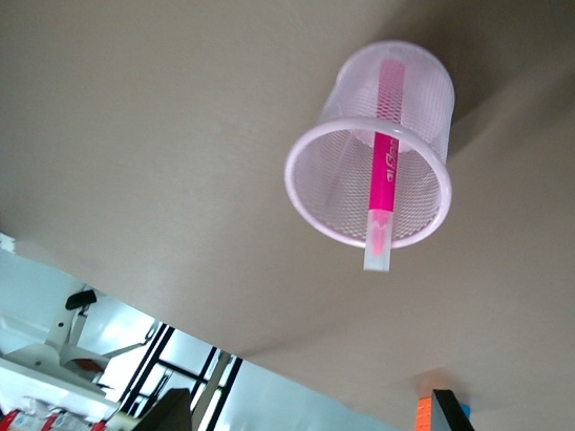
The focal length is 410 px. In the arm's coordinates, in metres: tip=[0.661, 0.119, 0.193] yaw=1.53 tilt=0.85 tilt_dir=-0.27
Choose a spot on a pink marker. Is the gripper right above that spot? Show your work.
Pink marker: pixel (390, 87)
Going straight down, the gripper lands at: (375, 179)
Offset right in the picture: about 0.002 m
Offset up in the picture: about 0.049 m
Picture right, in the arm's axes = (cos(yaw), sin(yaw)) = (cos(1.53), sin(1.53)) = (0.041, 0.999)
Picture up, in the arm's axes = (-sin(yaw), cos(yaw)) = (-0.999, 0.041)
Move = offset right * picture right + offset up * picture up = 0.002 * (0.041, 0.999) + 0.049 * (-0.999, 0.041) = (-0.049, 0.004) m
New position = tip + move = (0.661, 0.119) + (-0.049, 0.004) = (0.612, 0.123) m
Distance to move = sqrt((-0.049)^2 + 0.004^2) = 0.049 m
Lined up (within 0.02 m)? 0.049 >= 0.02, so no
